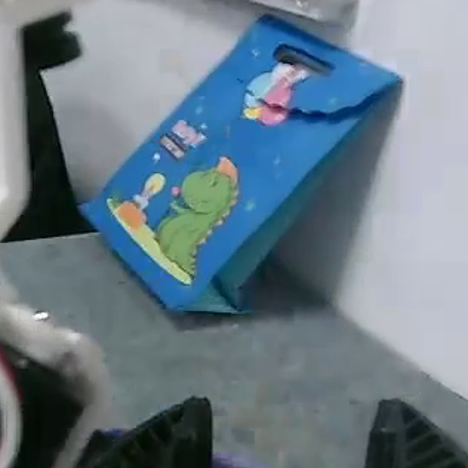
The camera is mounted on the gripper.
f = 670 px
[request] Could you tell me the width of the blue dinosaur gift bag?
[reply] ~268 mm
